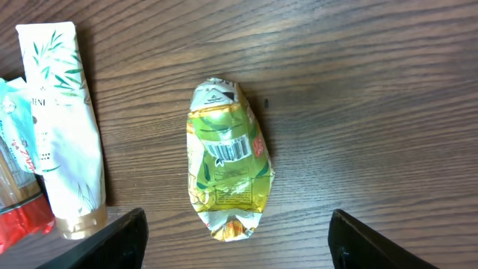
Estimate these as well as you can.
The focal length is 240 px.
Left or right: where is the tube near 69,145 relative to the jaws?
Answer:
left
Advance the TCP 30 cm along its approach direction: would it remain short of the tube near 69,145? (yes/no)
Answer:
no
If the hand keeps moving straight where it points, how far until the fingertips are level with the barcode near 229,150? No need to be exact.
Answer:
8 cm
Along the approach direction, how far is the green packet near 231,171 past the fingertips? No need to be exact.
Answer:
8 cm
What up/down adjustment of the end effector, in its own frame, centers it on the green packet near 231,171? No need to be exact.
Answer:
down: 3 cm
